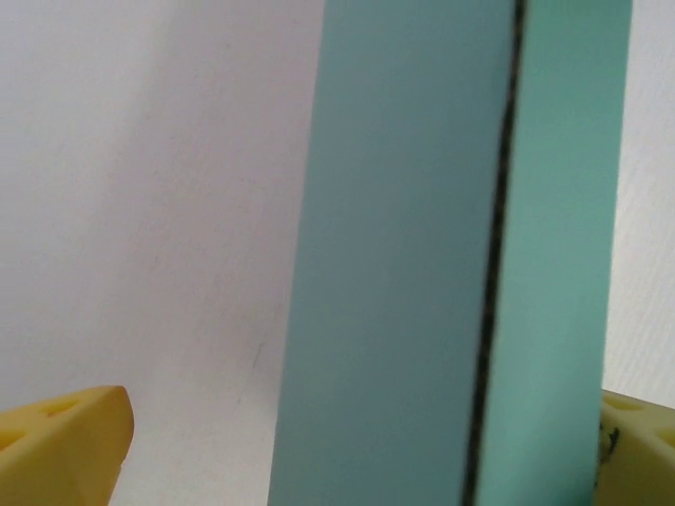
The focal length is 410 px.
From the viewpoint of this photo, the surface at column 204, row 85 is 6.5 in away.
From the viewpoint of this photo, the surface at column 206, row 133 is 6.5 in away.
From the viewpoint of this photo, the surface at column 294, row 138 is 6.5 in away.
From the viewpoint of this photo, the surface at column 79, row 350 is 6.3 in away.
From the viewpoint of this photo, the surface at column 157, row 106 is 6.5 in away.
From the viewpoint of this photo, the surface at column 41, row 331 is 6.3 in away.
